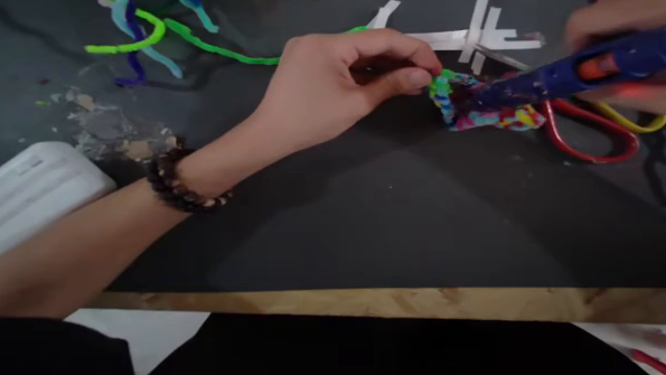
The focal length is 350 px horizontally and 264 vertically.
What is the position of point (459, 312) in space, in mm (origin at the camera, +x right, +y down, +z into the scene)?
(100, 126, 309)

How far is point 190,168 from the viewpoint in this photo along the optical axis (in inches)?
8.78

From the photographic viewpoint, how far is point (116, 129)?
0.913 feet

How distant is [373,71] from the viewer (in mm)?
227

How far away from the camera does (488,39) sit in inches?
9.71

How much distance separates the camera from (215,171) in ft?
0.73

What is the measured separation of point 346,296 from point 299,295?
0.122ft

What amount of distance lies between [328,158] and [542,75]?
16.2cm

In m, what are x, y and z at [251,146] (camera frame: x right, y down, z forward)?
(-0.049, -0.034, 0.214)

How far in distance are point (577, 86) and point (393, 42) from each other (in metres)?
0.10

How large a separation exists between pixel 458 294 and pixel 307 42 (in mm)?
275

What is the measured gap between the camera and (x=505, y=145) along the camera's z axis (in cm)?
26.6

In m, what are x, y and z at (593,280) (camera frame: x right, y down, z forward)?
(0.206, 0.094, 0.298)

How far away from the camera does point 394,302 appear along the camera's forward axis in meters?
0.31

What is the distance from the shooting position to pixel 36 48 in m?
0.26

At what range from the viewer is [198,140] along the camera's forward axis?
0.28 meters

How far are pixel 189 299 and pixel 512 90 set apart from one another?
31.0 centimetres

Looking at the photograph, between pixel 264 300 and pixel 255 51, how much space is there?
25.8 centimetres
